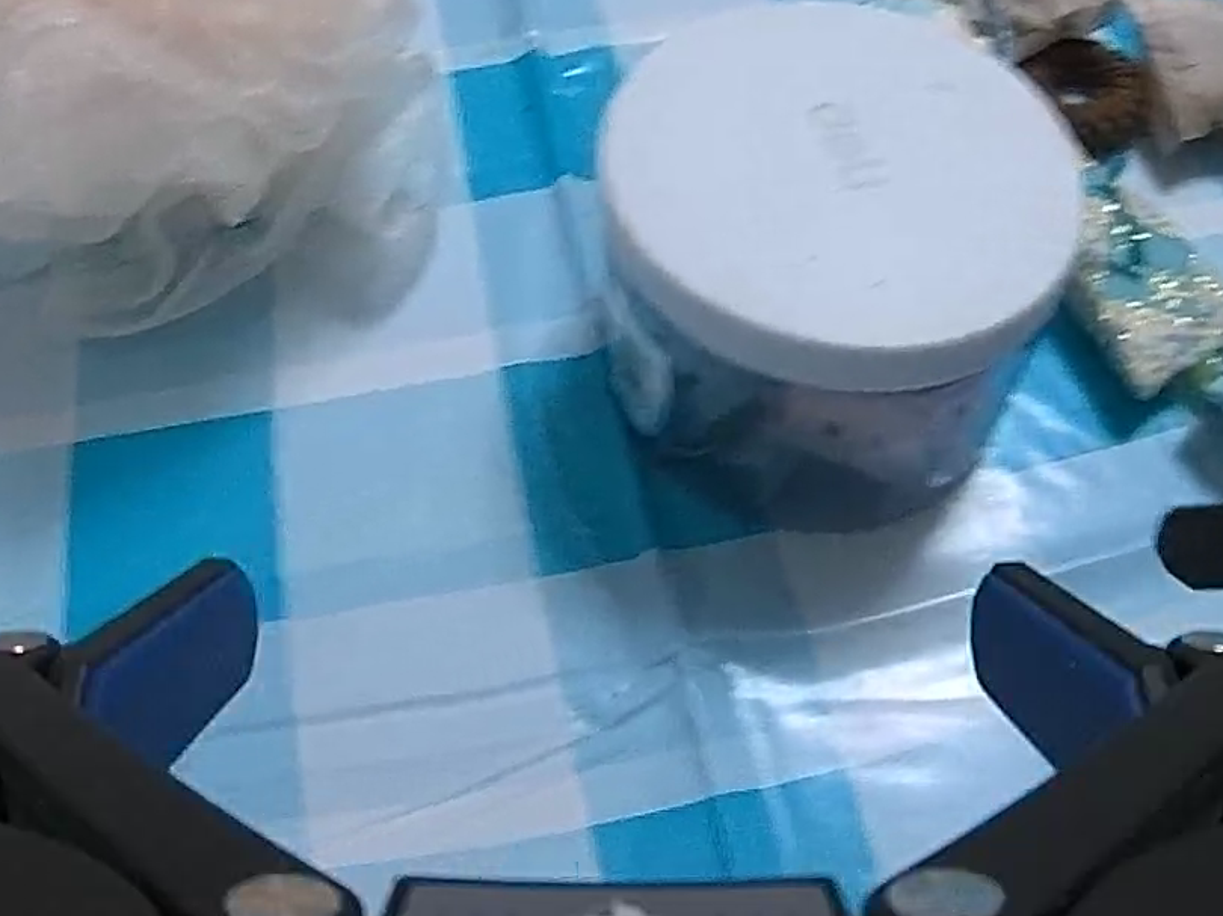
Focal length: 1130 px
> Would turning the camera left swing it toward or away from the white-lidded jar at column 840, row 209?
Away from
> If the gripper is at the image centre, which way, left or right, must it move in the image to reach the white-lidded jar?
Right
